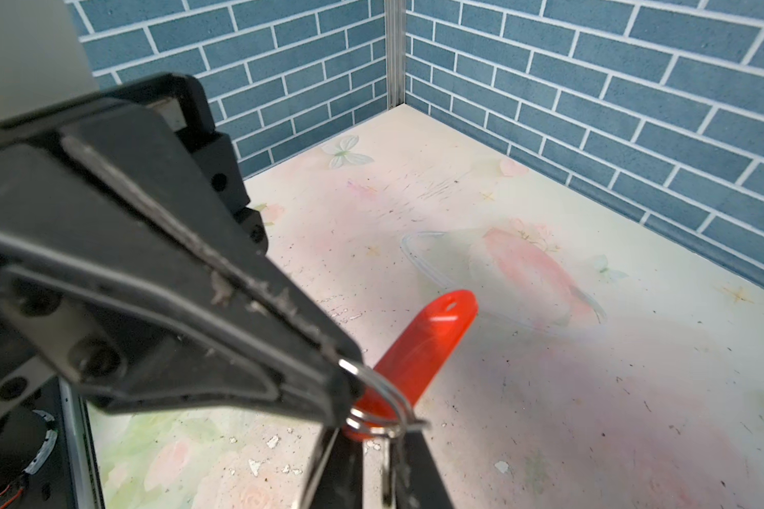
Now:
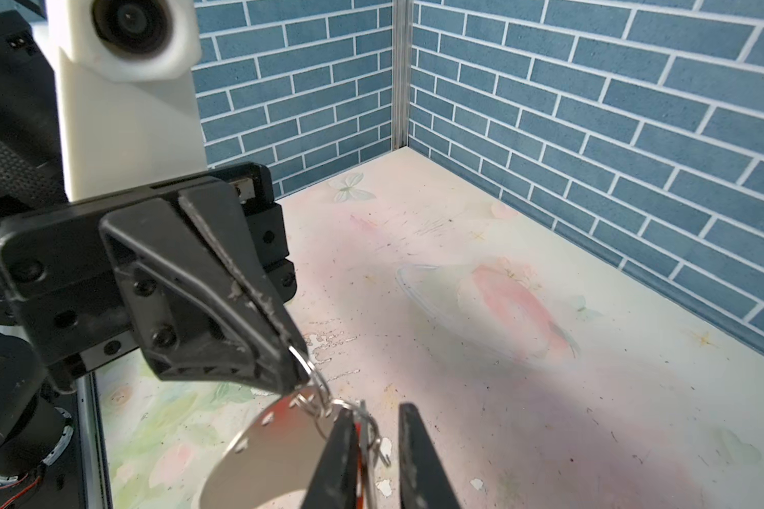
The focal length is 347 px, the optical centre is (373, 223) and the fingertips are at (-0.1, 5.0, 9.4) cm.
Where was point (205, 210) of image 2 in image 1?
[120, 156]
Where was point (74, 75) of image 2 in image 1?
out of view
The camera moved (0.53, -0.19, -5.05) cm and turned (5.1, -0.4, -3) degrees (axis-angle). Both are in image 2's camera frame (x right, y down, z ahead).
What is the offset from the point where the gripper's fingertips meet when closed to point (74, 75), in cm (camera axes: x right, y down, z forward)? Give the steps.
Same point in image 1: out of view, so can't triangulate
Estimated depth: about 9.6 cm
Right of the camera: about -8.3 cm
Down from the camera: about -3.9 cm
From the fingertips = (right, down, depth) - fingertips = (-8.3, -3.9, 9.6) - (-0.1, 5.0, 9.4) = (-8.2, -8.9, 0.2) cm
Between the fingers? no
